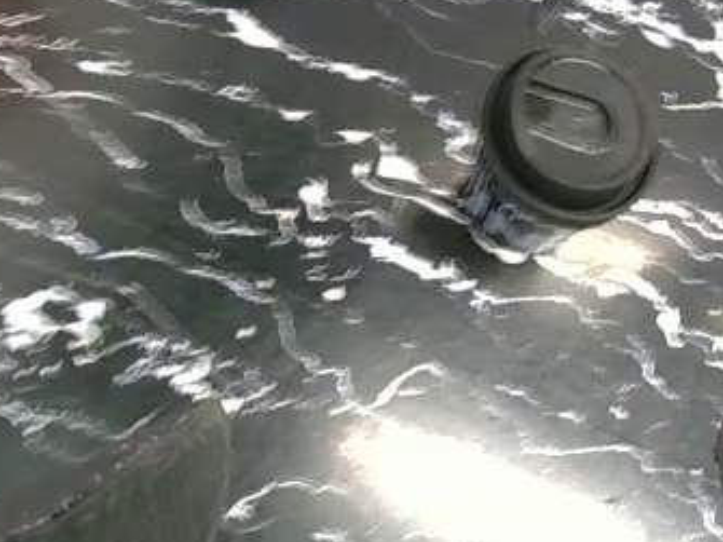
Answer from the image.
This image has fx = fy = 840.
Do you know how wide the lid at (568, 122) is? No need to be exact. Reply in plain English.
Just about 71 mm.
